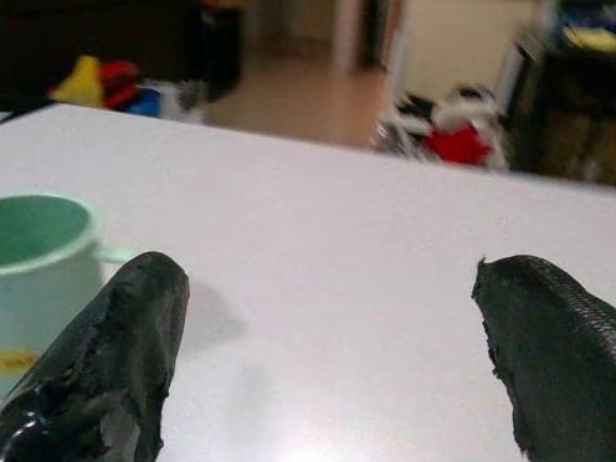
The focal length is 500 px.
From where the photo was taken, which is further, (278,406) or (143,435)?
(278,406)

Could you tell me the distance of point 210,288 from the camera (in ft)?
1.183

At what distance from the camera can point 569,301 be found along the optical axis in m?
0.076

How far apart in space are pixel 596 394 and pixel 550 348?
0.036ft

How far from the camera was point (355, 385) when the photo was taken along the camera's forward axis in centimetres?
29.1

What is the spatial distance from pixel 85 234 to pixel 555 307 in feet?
0.768

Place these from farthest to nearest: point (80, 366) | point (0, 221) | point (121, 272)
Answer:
point (0, 221)
point (121, 272)
point (80, 366)

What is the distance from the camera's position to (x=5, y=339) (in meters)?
0.235

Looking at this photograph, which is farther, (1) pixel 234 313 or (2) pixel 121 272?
(1) pixel 234 313

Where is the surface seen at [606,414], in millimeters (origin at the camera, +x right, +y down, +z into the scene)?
(38, 24, 65)

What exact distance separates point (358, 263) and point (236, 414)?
0.174 m

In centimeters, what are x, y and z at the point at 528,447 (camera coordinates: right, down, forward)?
(3.7, 3.7, 8.6)

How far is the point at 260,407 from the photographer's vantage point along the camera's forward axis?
27.2 cm

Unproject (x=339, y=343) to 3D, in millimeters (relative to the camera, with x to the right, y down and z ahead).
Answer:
(20, 72, 322)

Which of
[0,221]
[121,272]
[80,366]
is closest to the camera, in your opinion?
[80,366]

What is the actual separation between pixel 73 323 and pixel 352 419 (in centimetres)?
22.5

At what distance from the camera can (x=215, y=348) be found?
308 millimetres

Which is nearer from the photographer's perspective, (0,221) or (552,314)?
(552,314)

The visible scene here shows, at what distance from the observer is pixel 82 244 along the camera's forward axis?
249 mm

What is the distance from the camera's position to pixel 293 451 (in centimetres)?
25.0

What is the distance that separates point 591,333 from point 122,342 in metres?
0.065

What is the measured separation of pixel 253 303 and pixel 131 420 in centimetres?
28.2

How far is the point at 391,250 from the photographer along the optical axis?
42.7 centimetres
